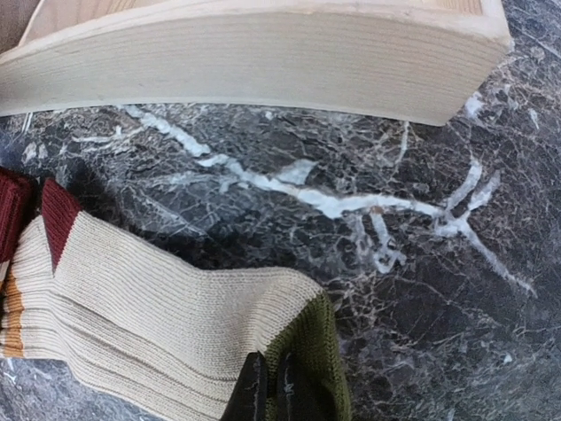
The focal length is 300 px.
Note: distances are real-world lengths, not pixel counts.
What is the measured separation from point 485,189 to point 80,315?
0.555ft

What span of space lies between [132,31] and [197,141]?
5.3 cm

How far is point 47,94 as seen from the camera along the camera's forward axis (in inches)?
4.35

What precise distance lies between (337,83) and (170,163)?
0.230 ft

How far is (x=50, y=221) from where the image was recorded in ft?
0.367

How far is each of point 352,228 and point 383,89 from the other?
0.151 feet

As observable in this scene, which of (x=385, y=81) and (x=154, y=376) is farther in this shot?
(x=154, y=376)

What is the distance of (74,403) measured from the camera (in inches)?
4.46

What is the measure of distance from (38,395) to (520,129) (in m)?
0.282

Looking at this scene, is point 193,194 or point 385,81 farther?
point 193,194

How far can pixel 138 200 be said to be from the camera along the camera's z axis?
0.379 ft

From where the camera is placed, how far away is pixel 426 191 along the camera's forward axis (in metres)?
0.097

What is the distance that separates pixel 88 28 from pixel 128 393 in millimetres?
134

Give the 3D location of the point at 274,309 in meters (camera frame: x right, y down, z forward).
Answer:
(-0.002, 0.032, 0.095)

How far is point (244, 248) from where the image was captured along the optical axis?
106mm

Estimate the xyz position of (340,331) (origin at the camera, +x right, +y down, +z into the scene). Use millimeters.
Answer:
(21, 41, 97)

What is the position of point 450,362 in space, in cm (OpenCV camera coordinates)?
(6.2, 5.4, 8.9)

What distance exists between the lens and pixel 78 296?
107 mm

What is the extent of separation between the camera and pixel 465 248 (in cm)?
9.3

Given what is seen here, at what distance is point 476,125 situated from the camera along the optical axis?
9.6 cm

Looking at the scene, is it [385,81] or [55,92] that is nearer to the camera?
[385,81]
